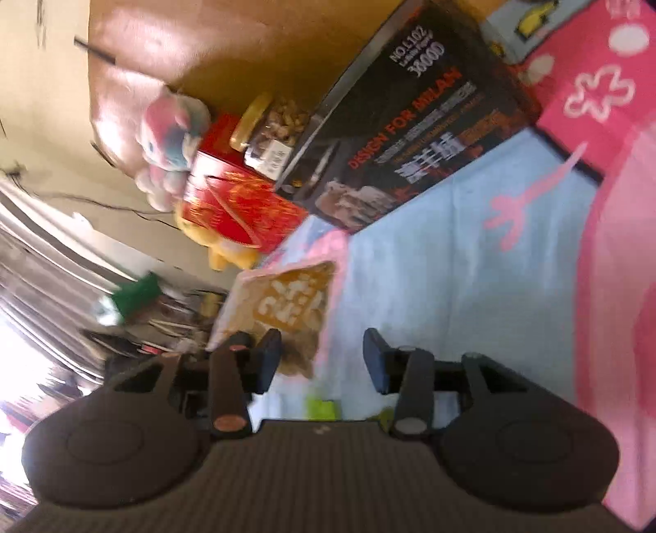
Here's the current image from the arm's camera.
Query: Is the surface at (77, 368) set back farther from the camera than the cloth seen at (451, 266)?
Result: yes
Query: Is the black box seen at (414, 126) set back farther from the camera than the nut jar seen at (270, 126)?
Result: no
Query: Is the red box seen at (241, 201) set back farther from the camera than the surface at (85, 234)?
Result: no
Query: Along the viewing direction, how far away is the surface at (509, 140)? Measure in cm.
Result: roughly 13.1 cm
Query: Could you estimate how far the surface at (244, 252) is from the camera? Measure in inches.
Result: roughly 25.3 in
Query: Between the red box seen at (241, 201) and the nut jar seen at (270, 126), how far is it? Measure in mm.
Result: roughly 152 mm
